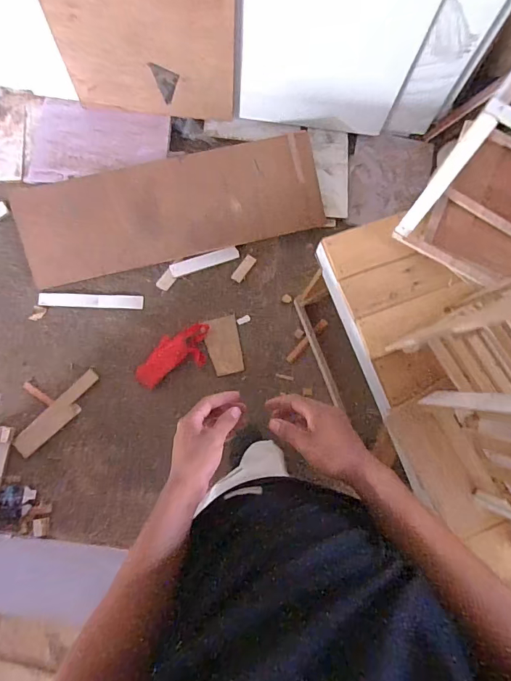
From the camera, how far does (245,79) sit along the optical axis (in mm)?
1385

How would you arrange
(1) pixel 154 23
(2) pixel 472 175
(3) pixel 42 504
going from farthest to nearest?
(3) pixel 42 504 > (1) pixel 154 23 > (2) pixel 472 175

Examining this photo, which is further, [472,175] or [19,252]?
[19,252]

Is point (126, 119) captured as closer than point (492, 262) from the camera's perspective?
No

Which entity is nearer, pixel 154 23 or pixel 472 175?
pixel 472 175

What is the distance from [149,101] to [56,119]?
1.057 feet

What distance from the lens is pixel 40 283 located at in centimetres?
143.6

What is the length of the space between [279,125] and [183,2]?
0.523 m

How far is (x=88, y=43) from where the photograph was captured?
48.39 inches

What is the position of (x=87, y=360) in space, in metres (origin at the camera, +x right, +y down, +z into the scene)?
(-0.576, 0.066, 1.442)

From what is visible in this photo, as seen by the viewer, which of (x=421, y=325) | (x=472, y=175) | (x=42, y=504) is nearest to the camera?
(x=421, y=325)

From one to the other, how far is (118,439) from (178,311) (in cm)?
47.2

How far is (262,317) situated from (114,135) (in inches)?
32.11

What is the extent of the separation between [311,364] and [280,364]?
10.7 centimetres

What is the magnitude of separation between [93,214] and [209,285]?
454 mm

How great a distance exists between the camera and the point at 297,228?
4.677ft

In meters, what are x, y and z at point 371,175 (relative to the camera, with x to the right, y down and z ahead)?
(0.430, -0.610, 1.492)

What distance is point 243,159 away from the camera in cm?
136.8

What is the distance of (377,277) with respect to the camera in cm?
87.7

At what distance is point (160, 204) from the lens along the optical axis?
4.619 ft

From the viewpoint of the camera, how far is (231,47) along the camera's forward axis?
46.63 inches

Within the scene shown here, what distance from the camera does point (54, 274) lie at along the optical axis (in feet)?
4.714

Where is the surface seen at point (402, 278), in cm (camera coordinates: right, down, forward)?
(31.5, -13.4, 87.7)
